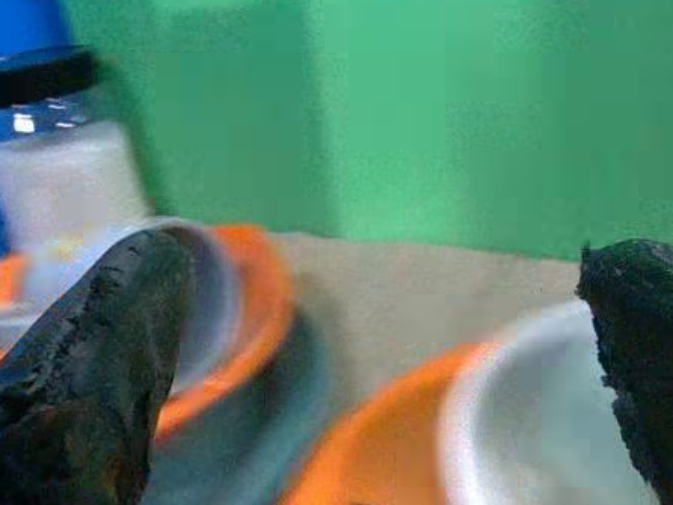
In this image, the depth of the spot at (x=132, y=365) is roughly 0.077 metres.
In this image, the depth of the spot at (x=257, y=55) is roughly 0.413 metres.
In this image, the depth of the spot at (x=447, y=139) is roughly 0.376 metres.
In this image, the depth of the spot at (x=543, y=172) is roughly 0.357 metres.
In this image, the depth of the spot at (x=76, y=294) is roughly 0.076 metres.
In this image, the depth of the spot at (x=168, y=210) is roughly 0.519 metres.
